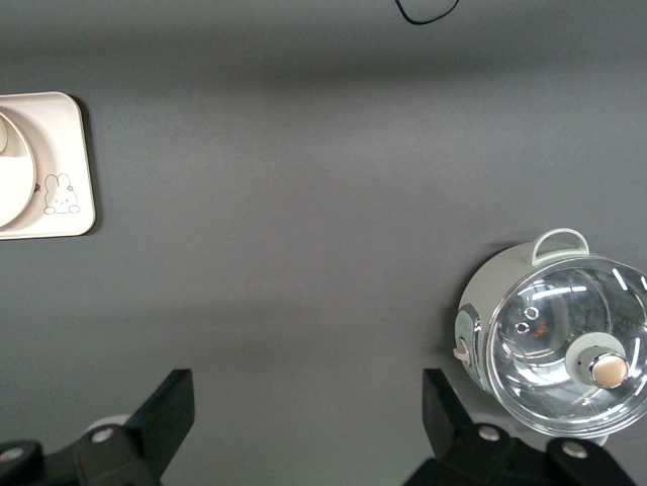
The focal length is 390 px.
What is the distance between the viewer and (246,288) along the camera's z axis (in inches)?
25.10

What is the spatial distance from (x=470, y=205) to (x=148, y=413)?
1.875 ft

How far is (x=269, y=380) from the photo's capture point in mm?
660

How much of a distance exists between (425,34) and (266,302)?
0.475 metres

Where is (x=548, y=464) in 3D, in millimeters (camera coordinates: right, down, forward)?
(56, 55, 97)

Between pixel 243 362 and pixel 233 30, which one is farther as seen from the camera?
pixel 243 362

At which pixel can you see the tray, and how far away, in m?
[74,151], 0.612 m

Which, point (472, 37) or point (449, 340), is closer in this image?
point (472, 37)

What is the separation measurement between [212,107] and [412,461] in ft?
2.206

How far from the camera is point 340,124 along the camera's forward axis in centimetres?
59.5

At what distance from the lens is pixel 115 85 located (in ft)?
1.965

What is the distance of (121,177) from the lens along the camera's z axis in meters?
0.619

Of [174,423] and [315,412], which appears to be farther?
[315,412]

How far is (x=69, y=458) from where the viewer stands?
103 millimetres

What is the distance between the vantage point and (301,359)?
65.2cm

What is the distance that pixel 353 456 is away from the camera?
675mm

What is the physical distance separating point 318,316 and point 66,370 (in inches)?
17.71

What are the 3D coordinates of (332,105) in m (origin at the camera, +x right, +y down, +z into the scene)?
(0.009, -0.210, 0.591)
